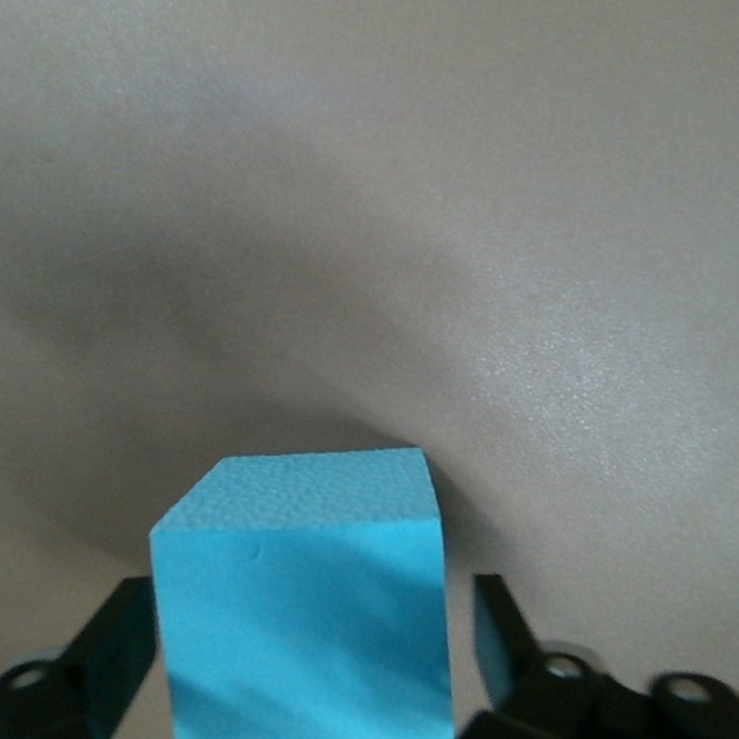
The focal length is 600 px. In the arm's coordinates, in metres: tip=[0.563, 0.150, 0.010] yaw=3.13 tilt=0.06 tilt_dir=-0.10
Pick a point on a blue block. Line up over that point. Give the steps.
Blue block: pixel (297, 562)
Where the gripper would land: (315, 588)
Error right in the picture: about 0.003 m
Error up in the picture: about 0.029 m
Picture right, in the arm's axes = (cos(yaw), sin(yaw)) = (cos(3.13), sin(3.13)) = (-1.000, 0.012)
Picture up, in the arm's axes = (-sin(yaw), cos(yaw)) = (-0.012, -1.000)
Move = error right * picture right + error up * picture up = 0.003 * (-1.000, 0.012) + 0.029 * (-0.012, -1.000) = (-0.003, -0.029) m
New position = tip + move = (0.563, 0.150) + (-0.003, -0.029) = (0.560, 0.121) m
Distance to move = sqrt((-0.003)^2 + (-0.029)^2) = 0.029 m
Already lined up (within 0.02 m)? 0.029 >= 0.02, so no
